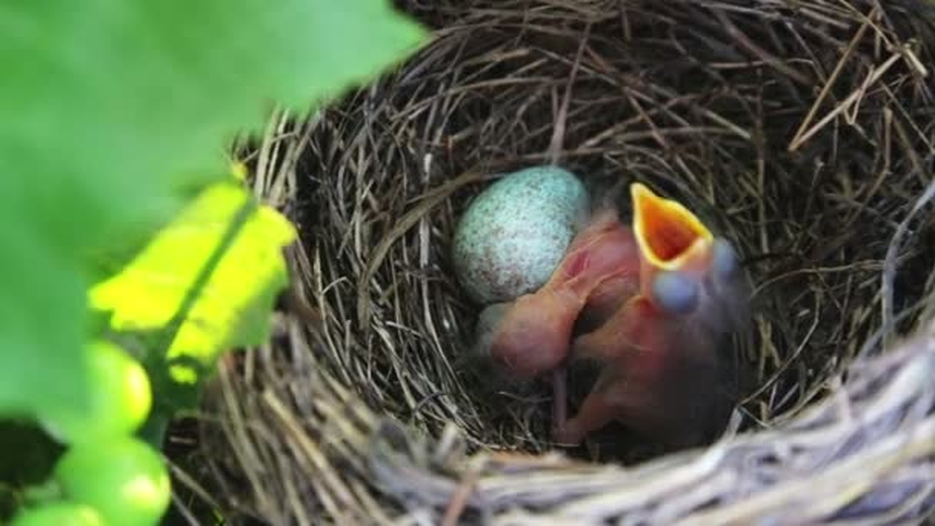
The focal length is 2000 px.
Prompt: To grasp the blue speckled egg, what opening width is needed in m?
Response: 0.018

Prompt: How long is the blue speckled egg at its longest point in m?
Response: 0.027

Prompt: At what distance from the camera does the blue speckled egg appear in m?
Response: 0.343

